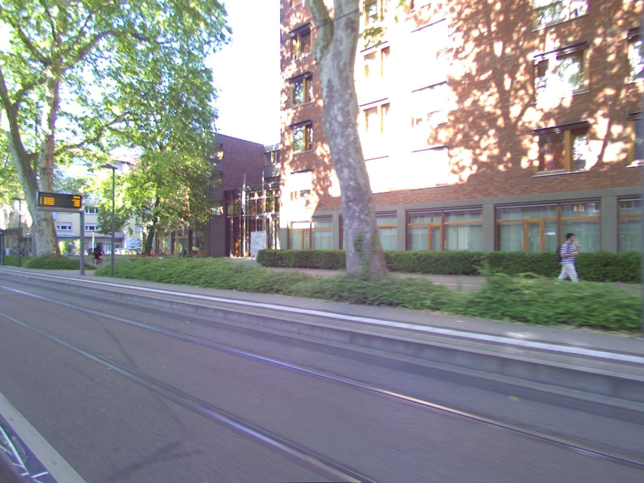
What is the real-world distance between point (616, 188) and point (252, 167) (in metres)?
38.9

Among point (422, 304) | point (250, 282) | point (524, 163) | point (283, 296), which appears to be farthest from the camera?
point (524, 163)

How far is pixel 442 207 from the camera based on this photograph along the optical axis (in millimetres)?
19551

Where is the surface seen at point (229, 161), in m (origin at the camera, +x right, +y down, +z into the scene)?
(-10.48, -8.79, 45.57)

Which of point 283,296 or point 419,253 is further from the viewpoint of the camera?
point 419,253

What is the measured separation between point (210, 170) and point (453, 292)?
34.4 m

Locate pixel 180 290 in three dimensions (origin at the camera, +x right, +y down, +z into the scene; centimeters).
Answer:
(-393, 133, 1121)

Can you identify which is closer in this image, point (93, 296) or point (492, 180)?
point (93, 296)

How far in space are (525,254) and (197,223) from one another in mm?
31821

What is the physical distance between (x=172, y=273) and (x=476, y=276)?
12.0 m

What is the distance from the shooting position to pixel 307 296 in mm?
9494

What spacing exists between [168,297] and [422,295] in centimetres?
576

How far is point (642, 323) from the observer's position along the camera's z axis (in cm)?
544

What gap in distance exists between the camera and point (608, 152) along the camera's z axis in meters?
15.1

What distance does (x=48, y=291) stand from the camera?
14032mm

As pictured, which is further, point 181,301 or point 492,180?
point 492,180

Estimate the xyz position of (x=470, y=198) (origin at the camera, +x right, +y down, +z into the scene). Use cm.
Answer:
(687, -192, 1855)

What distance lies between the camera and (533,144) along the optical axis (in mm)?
16824

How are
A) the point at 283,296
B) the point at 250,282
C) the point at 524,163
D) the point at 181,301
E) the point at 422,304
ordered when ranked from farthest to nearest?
the point at 524,163 → the point at 250,282 → the point at 283,296 → the point at 181,301 → the point at 422,304

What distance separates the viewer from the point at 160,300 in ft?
30.0

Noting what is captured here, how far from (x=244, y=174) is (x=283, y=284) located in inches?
1524

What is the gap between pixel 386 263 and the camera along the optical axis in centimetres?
906

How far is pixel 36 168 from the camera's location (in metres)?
26.5
